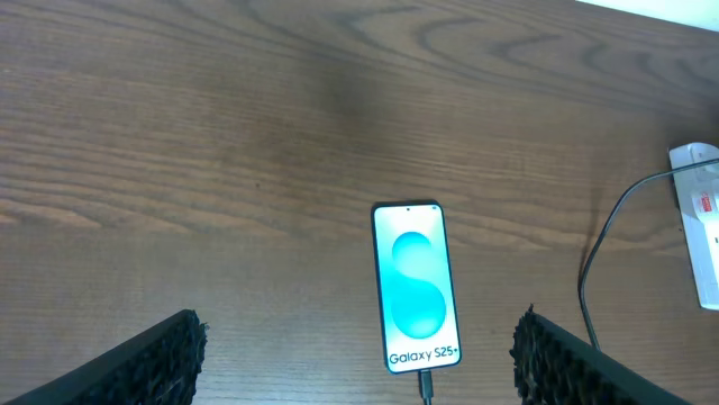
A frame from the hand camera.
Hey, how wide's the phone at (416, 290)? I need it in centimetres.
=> Just about 7.5 cm.
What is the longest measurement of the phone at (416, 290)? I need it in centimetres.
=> close to 15.9 cm
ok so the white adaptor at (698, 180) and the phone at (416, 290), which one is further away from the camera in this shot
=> The white adaptor lies farther out.
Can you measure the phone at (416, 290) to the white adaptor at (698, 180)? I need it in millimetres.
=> Close to 391 mm.
